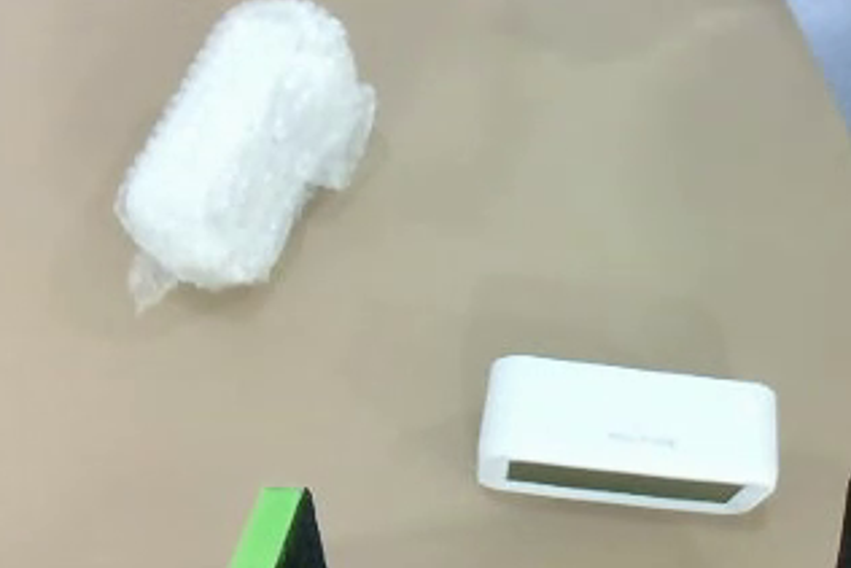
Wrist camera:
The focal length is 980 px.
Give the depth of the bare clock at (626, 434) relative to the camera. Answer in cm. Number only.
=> 42.3
